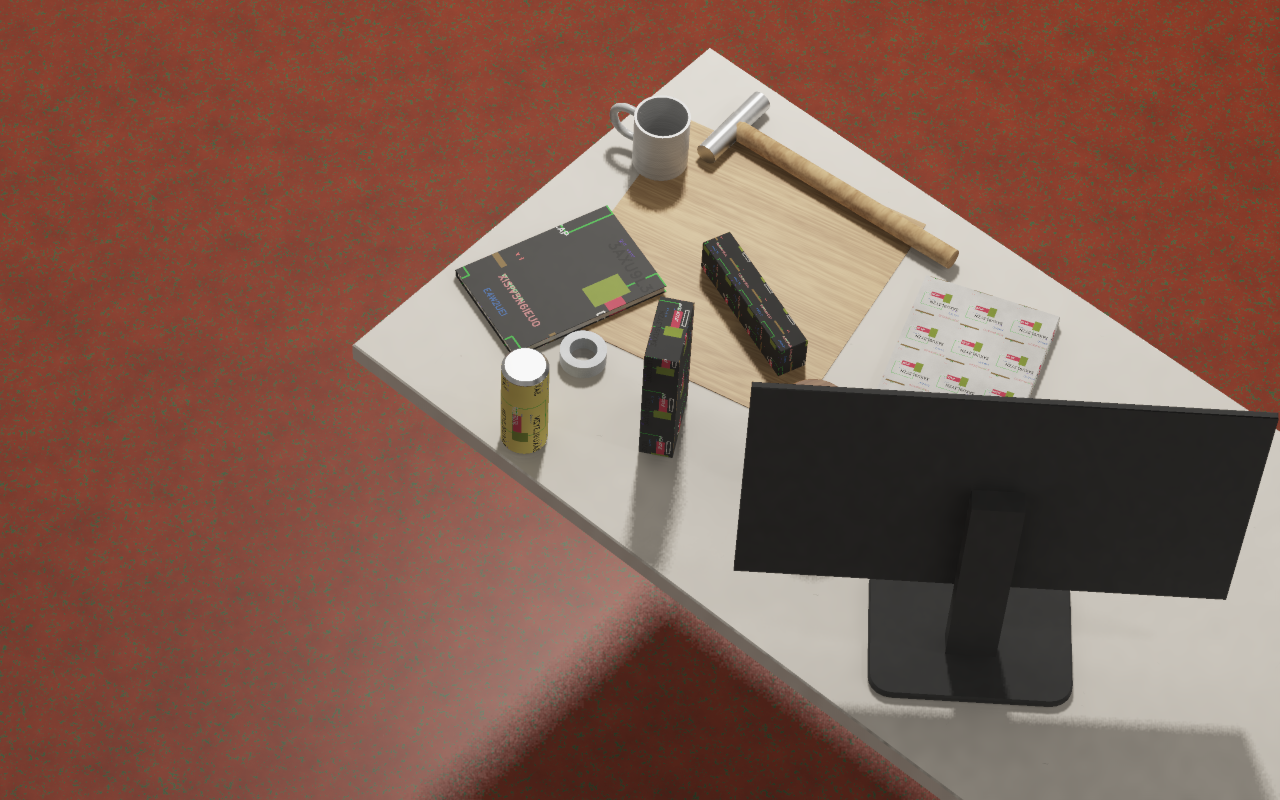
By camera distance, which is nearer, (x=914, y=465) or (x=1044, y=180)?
(x=914, y=465)

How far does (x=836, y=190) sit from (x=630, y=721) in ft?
2.668

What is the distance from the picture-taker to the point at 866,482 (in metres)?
3.777

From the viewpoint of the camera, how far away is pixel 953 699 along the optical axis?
12.953ft

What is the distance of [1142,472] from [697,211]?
805mm

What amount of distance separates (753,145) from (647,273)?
0.230 meters

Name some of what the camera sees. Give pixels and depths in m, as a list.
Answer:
- monitor [992,520]: 3.775 m
- book [560,280]: 4.263 m

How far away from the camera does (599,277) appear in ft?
14.002

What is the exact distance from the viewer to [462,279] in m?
4.259

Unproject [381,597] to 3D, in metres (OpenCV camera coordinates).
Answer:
(-0.339, 0.259, 4.854)

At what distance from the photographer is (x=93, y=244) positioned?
5.193 meters

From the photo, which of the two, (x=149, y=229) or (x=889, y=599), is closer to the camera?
(x=889, y=599)

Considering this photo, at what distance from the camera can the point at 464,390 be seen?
13.711 feet

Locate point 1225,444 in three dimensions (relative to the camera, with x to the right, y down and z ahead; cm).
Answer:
(58.5, 4.4, 369.6)

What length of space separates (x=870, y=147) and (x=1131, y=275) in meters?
0.427

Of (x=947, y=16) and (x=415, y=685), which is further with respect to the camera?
(x=947, y=16)

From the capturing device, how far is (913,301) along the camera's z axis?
168.46 inches

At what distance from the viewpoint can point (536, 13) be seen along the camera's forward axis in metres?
5.485
